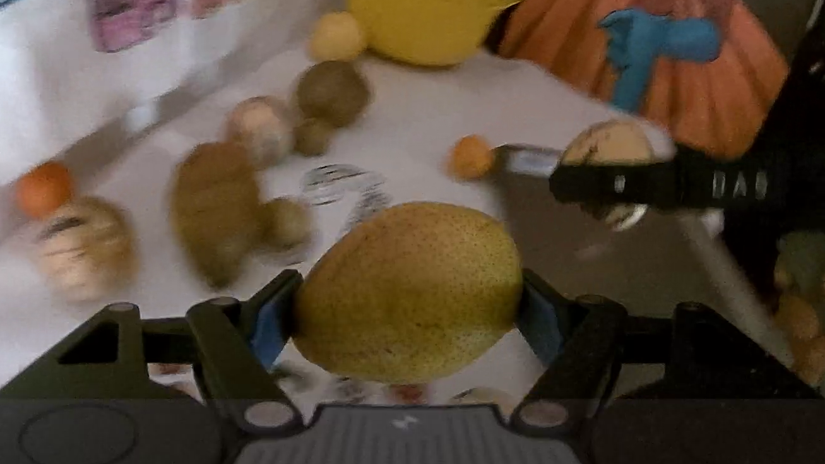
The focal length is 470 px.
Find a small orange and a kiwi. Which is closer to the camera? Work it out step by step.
Small orange: at (42, 190), depth ≈ 19.5 cm
Kiwi: at (333, 93), depth ≈ 36.1 cm
Comparison: 19.5 < 36.1
Closer: small orange
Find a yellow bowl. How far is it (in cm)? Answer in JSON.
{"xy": [410, 24], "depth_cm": 49.3}
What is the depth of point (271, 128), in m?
0.30
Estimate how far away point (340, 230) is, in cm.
28.2
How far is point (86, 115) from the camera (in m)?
0.22
